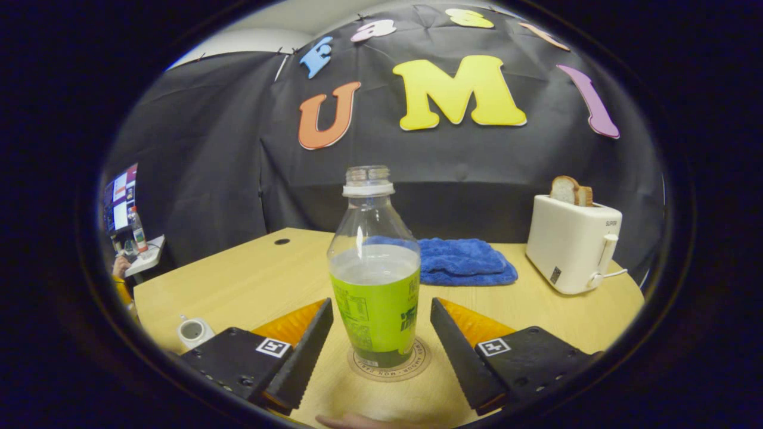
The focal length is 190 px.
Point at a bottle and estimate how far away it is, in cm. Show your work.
Position in the image: (374, 252)
Opposite edges: (329, 266), (419, 266)
Size in pixels = 419 - 329 = 90 px
Real size ≈ 5.2 cm
Distance = focal length * real size / size in pixels = 190 * 5.2 / 90 = 11.0 cm
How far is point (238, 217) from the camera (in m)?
0.806
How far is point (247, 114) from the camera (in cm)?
75.1
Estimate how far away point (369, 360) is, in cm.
12.4
